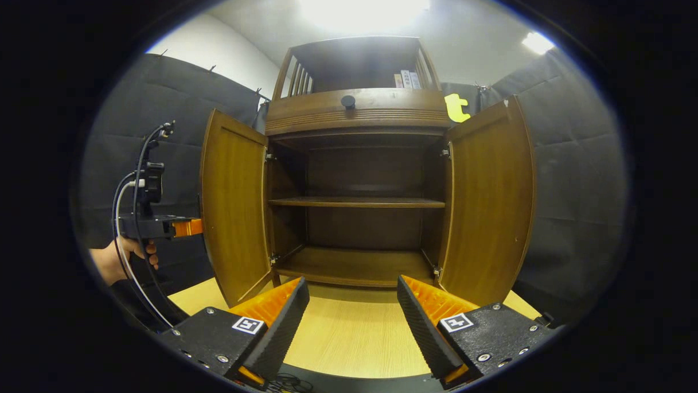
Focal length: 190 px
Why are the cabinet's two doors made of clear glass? They aren't glass; they look like wood.
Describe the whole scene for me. A brown wooden cabinet stands on a light wood surface with its doors wide open and its shelves empty. Two black and orange gripper fingers reach in from the bottom, and on the left a hand holds another black and orange device. Dark curtains or sheets hang around the area, with bright lights overhead.
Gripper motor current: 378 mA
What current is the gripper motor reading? The gripper motor current reads 378 mA.
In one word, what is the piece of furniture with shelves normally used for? Storage
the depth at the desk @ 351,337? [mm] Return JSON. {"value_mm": 339}
